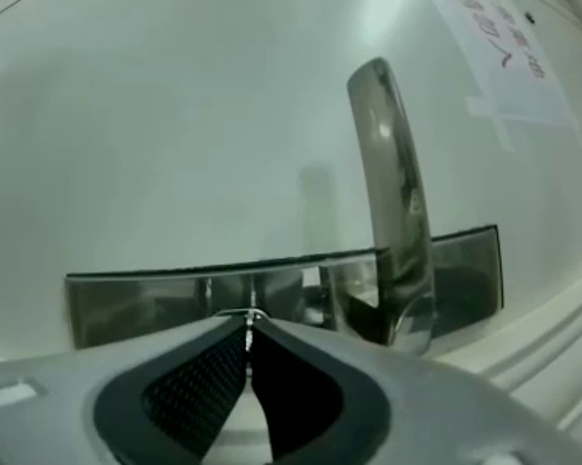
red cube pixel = Red cube not visible
lever handle pixel = (388, 189)
